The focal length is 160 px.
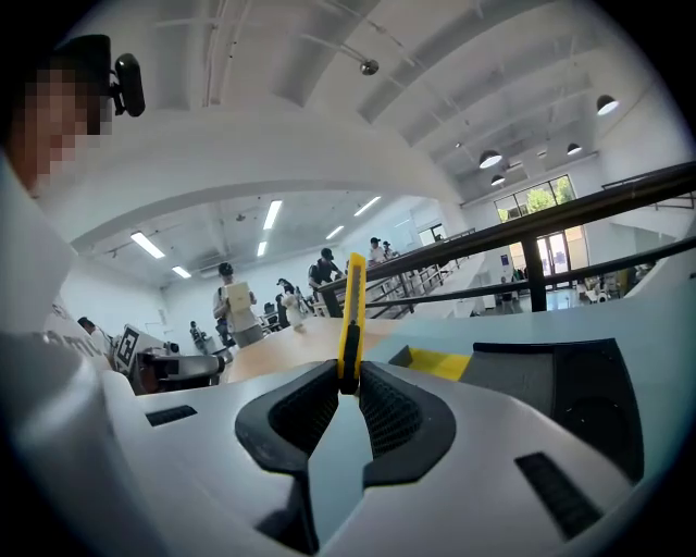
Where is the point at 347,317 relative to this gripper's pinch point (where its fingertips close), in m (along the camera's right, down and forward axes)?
(0.007, -0.029, 0.005)

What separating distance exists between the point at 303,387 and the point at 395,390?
45 millimetres

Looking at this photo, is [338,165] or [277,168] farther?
[338,165]

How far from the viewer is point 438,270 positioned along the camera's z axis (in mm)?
3389

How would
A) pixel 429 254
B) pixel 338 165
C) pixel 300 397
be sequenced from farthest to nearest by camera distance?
pixel 338 165
pixel 429 254
pixel 300 397

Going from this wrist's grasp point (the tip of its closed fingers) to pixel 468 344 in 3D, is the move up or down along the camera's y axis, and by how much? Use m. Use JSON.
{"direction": "down", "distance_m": 0.114}

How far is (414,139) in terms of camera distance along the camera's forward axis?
3393 mm

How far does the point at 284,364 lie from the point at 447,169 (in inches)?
275.86

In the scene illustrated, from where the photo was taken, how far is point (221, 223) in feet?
11.901

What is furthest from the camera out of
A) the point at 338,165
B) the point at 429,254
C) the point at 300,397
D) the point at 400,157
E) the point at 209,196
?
the point at 400,157

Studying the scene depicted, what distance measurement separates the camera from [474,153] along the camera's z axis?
12.001 feet

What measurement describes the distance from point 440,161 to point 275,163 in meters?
5.342

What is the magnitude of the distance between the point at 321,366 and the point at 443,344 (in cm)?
46.5

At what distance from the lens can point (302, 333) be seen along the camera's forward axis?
1.253 meters

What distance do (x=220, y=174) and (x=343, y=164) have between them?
163.8cm

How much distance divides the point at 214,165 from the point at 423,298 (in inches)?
82.68

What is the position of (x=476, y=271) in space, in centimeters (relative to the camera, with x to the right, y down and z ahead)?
(403.3, -33.9, 431.8)

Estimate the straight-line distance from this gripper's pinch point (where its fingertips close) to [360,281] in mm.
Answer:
58

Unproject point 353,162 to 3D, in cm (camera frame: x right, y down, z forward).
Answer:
(11.4, -187.7, 224.4)

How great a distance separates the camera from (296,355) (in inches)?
33.43

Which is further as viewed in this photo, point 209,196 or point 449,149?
point 449,149

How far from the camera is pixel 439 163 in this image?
14.188ft

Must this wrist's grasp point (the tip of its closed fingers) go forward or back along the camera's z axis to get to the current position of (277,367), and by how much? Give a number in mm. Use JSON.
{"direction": "forward", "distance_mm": 653}

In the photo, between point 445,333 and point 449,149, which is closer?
point 445,333

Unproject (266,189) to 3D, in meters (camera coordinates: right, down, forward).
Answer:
(-0.861, -1.001, 1.540)

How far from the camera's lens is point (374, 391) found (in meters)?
0.084

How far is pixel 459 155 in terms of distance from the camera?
388.6cm
